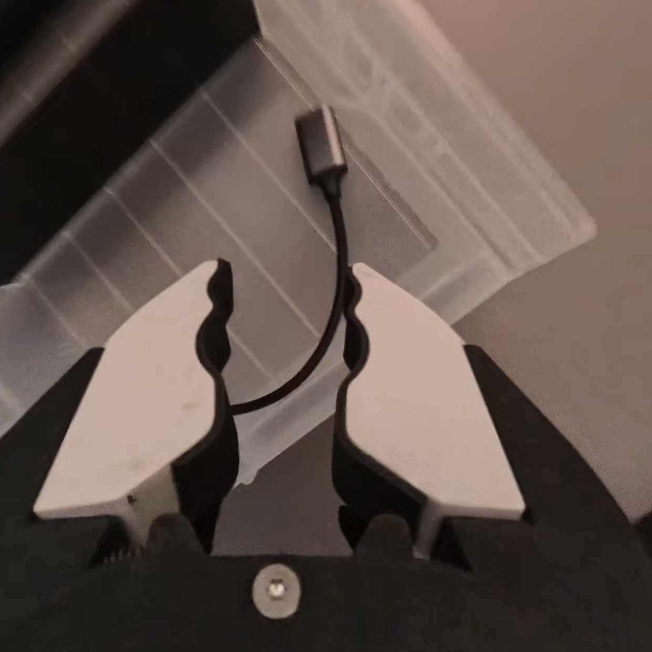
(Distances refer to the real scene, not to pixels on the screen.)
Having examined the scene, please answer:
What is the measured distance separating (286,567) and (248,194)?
180 millimetres

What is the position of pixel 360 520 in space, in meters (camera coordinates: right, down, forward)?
(0.016, 0.102, 0.238)

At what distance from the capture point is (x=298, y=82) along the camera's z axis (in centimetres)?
19.1

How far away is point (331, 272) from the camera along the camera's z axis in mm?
210

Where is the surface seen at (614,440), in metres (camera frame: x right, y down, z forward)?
(0.136, 0.053, 0.222)

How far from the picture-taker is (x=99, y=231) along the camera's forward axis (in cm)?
20.9

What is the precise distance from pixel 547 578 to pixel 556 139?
190mm

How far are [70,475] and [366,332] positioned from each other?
6.3 cm

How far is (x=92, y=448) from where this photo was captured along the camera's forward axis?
0.227 feet

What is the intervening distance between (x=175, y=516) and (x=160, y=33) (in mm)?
155

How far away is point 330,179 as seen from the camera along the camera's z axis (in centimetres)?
18.3

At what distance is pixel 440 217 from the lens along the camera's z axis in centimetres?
20.0

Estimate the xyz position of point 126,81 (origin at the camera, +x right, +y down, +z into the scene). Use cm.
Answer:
(-7.5, -9.1, 14.4)

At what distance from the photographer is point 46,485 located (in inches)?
2.50

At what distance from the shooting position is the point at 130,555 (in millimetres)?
67

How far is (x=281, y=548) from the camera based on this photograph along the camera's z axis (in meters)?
0.246
